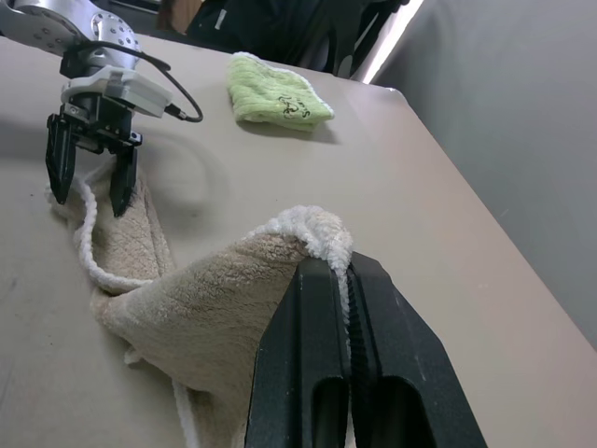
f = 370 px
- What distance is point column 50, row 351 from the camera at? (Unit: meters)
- Approx. 0.280 meters.
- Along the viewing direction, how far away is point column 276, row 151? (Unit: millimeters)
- Approx. 552 millimeters.
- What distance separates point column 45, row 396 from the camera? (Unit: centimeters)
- Approx. 26.3 centimeters.
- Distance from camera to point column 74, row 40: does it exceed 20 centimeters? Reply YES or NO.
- YES.
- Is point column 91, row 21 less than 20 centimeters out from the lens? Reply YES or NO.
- NO.
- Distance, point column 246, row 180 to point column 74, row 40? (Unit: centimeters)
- Approx. 23.3 centimeters.
